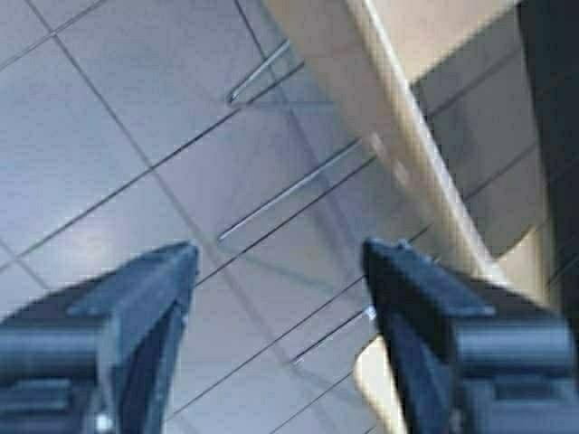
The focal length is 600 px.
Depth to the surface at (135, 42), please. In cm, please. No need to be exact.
100 centimetres.
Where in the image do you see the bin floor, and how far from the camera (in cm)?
Not found.
